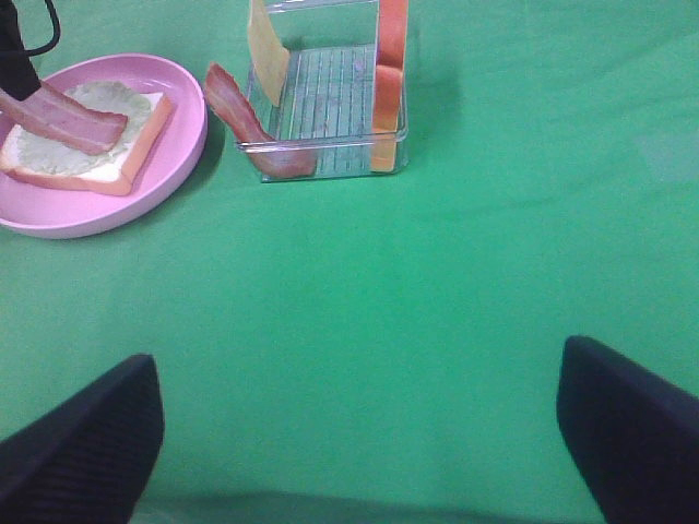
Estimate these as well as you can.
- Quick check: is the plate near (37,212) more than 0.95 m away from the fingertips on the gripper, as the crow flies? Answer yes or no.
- no
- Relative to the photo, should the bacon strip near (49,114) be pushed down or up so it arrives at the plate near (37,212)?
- down
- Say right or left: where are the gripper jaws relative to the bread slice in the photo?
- right
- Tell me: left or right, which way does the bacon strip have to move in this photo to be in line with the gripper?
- right
